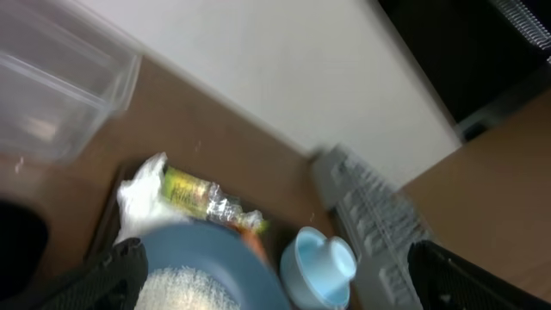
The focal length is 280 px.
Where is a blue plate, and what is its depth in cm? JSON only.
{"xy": [200, 245], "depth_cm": 31.0}
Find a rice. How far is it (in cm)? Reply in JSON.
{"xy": [182, 288], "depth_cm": 28.1}
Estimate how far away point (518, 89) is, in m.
0.962
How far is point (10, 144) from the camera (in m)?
0.250
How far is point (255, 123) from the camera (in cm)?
69.8
